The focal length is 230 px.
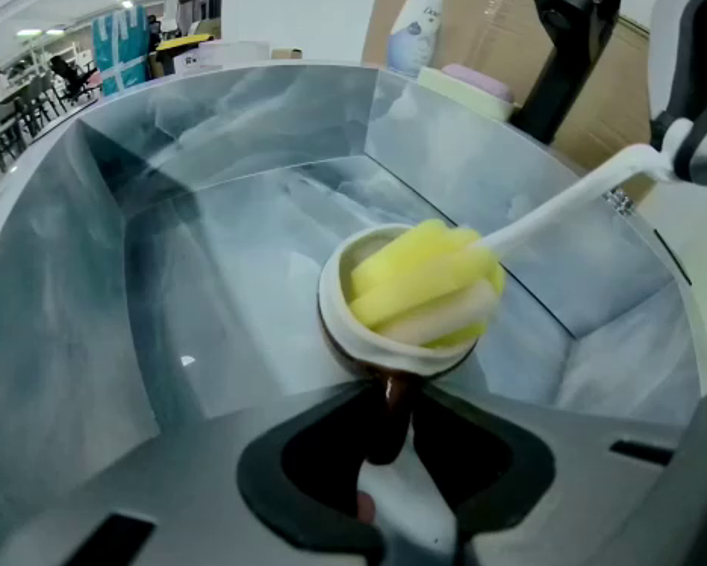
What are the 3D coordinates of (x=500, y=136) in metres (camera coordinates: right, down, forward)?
(0.136, -0.142, 0.166)

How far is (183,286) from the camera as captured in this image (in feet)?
0.55

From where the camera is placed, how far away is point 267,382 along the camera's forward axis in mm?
142

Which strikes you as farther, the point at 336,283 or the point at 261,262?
the point at 261,262

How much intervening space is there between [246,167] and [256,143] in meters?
0.03

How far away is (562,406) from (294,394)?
0.709 feet

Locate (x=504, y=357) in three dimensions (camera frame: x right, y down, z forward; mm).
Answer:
(132, 69, 170)

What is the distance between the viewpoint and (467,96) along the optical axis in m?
0.18

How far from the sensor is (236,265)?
188 mm

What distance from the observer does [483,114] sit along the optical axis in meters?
0.17

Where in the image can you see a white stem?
[559,208]

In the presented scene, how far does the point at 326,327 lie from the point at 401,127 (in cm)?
27.7

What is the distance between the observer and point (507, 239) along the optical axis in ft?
0.29

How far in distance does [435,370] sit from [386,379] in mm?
25

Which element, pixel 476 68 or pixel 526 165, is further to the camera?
pixel 476 68

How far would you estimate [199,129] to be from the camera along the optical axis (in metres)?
0.19

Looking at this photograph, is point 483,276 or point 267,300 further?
point 267,300

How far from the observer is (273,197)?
9.65 inches
